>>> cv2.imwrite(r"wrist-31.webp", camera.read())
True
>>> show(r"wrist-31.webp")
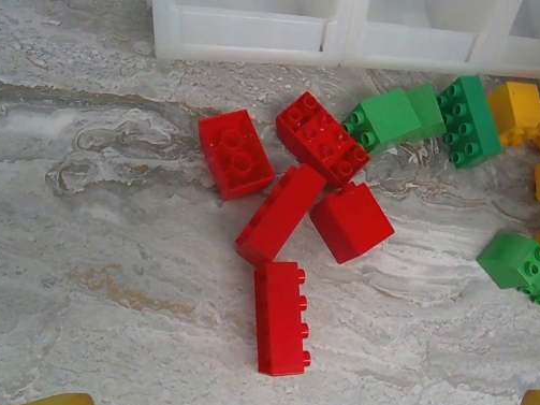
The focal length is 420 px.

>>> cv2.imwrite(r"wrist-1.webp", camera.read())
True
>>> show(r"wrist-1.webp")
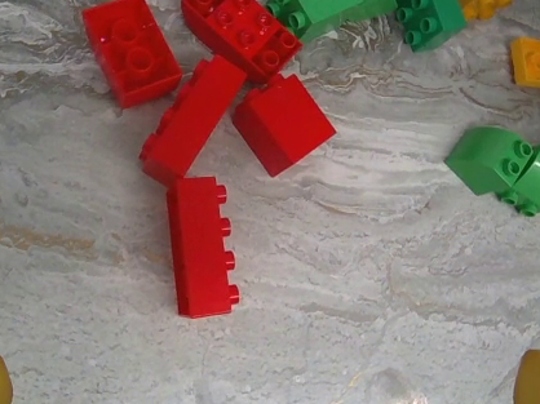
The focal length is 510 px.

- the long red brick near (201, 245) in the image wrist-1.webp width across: 1 inch
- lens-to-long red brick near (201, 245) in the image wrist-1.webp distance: 9 inches
